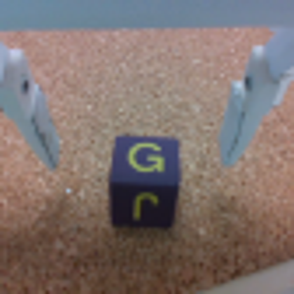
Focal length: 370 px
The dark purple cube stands 3.5 centimeters high.
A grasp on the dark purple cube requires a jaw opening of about 3.3 centimeters.
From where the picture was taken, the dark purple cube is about 17.7 centimeters away.
